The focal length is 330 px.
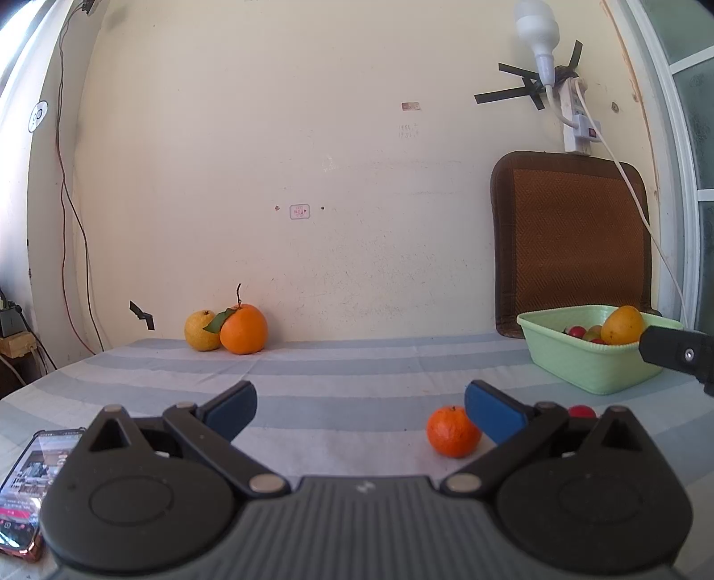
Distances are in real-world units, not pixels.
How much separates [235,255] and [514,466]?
570mm

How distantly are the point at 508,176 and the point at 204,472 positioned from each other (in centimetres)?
55.4

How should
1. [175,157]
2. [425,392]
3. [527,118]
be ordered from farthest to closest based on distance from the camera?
[175,157] → [527,118] → [425,392]

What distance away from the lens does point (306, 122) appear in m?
0.501

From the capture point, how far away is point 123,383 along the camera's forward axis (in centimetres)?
35.3

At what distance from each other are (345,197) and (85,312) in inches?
25.93

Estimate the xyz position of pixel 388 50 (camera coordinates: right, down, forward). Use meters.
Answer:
(0.040, -0.461, 0.465)

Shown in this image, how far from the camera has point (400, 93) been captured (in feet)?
1.589

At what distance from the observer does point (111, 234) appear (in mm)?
552

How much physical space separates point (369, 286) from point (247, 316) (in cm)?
20.5

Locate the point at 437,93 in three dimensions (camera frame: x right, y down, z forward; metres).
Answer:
(0.124, -0.369, 0.482)

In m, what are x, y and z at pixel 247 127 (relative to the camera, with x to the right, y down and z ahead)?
(-0.211, -0.320, 0.505)

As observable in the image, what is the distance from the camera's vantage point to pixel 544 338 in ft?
1.039

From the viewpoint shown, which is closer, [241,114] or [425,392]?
[425,392]

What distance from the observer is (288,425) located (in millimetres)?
271

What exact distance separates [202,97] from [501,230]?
0.605 m

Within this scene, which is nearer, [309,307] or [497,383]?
[497,383]

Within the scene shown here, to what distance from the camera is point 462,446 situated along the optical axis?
20.2cm

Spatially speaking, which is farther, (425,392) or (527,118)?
(527,118)

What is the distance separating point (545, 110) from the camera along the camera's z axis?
47.5 cm

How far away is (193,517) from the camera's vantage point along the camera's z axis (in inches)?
1.82

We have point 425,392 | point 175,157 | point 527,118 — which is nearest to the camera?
point 425,392

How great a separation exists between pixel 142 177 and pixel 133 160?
5.3 cm
